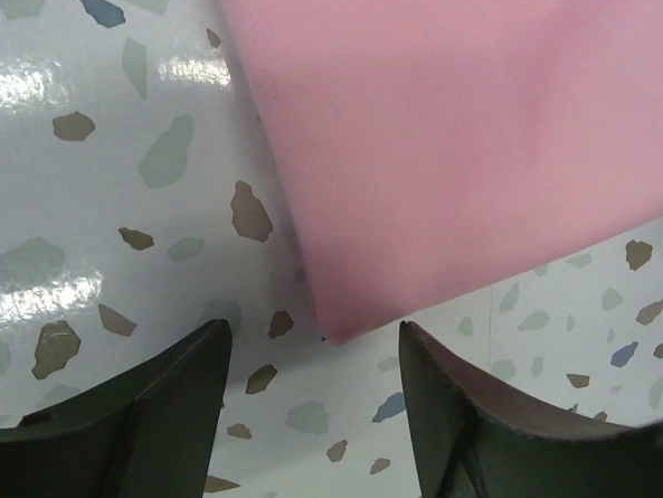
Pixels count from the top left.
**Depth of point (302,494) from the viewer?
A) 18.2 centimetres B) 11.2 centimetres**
A

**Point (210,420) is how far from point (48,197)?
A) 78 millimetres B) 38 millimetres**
A

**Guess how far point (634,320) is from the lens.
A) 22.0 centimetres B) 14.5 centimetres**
A

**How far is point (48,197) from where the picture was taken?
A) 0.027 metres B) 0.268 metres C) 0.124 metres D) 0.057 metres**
C

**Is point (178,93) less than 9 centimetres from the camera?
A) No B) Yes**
A

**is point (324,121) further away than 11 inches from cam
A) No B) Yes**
A

